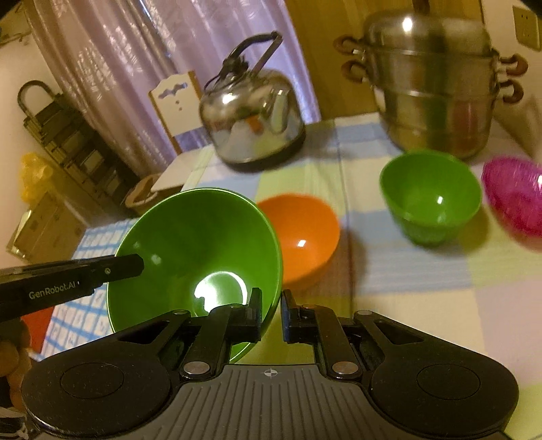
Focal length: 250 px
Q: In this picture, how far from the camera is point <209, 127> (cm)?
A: 50.8cm
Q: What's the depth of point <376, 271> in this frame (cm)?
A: 31.7cm
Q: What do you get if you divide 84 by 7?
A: Dividing 84 by 7 gives 12.
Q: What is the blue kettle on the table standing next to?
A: The kettle is silver, not blue; it's near an orange bowl.
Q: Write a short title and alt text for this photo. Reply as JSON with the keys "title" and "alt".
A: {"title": "Gripper at a Kitchen Table", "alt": "A black gripper holds a green bowl over a table with colorful bowls, a metal kettle and a large metal pot."}
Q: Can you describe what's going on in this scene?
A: A black gripper is holding a bowl above a table covered with a patterned cloth. Other bowls in bright colors sit on the table, with a shiny kettle and a large metal pot behind them. A purple curtain hangs in the background.
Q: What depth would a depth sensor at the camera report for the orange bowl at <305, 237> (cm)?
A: 37.2cm
